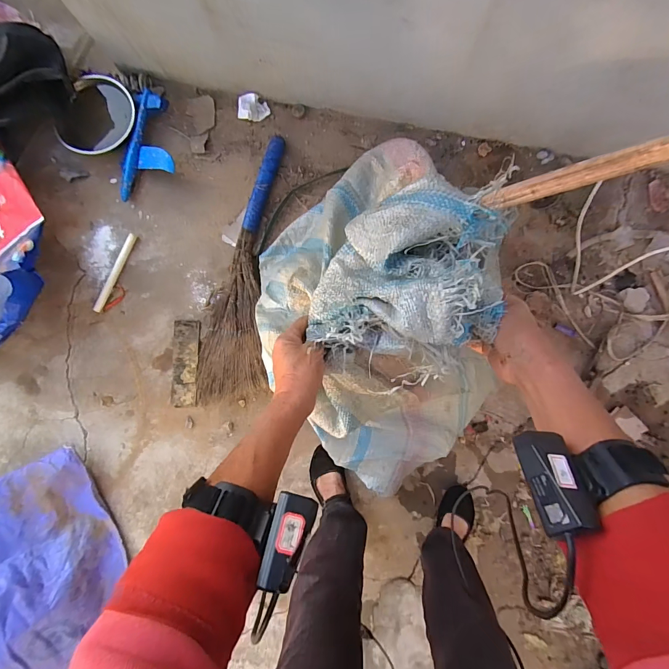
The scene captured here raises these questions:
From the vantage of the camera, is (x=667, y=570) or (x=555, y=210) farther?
(x=555, y=210)

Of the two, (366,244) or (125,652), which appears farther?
(366,244)

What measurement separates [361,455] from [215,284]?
2.015ft

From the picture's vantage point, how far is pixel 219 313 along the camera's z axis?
962mm

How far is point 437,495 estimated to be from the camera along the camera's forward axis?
3.144 feet

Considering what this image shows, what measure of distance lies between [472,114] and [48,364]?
1.34m

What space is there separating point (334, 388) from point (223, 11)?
84.2cm

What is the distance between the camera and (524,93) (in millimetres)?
834

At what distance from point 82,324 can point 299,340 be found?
0.89 metres

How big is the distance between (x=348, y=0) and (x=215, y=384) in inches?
35.47

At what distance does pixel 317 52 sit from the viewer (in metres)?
0.82

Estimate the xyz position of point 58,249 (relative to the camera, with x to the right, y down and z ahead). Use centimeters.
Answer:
(-78.6, -24.1, 100.9)

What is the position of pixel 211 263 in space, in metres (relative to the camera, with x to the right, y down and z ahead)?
(-0.352, -0.204, 1.014)

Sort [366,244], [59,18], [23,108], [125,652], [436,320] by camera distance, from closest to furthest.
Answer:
[125,652], [436,320], [366,244], [23,108], [59,18]

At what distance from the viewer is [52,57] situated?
2.942ft

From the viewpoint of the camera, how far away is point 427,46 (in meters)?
0.73

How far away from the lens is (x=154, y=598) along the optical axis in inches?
8.80

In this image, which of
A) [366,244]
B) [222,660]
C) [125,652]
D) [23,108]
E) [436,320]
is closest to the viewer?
[125,652]

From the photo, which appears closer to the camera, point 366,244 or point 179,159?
point 366,244

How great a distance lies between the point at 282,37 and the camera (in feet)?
2.61

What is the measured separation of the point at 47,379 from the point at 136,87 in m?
0.88

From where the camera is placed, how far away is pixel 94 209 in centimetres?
103.2

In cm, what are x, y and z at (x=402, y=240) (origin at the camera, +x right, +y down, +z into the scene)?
(7.3, -10.1, 38.0)
